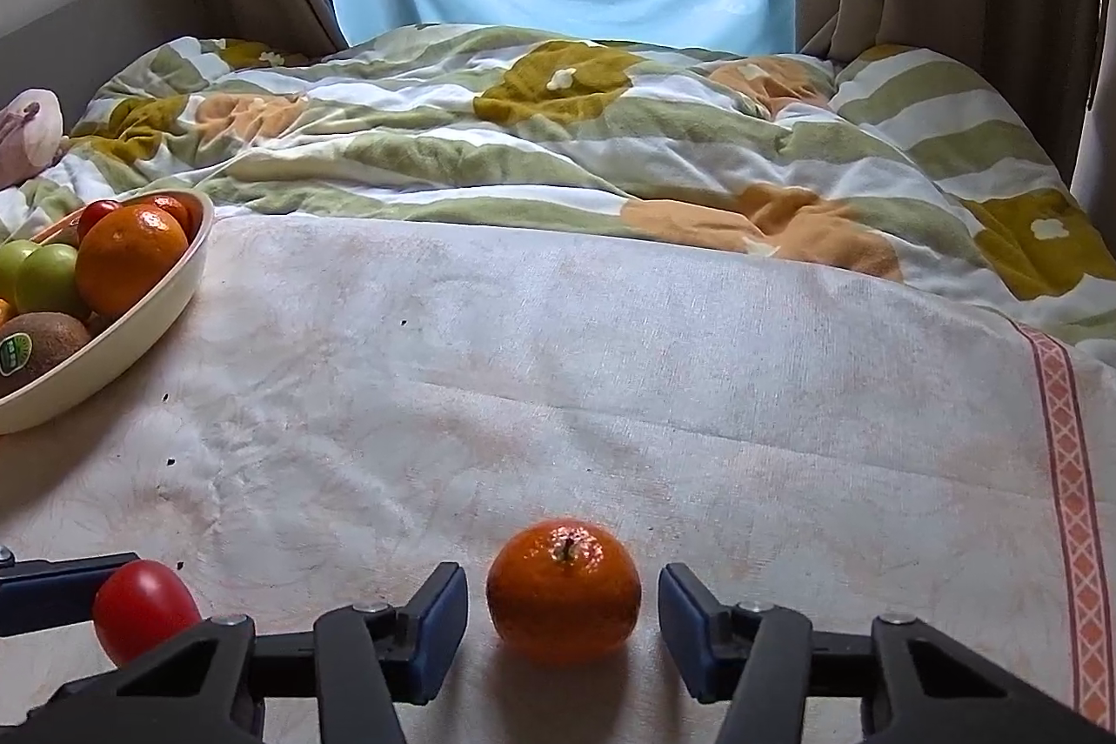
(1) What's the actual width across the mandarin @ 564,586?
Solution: 0.034 m.
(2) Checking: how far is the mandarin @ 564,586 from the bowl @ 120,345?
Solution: 0.229 m.
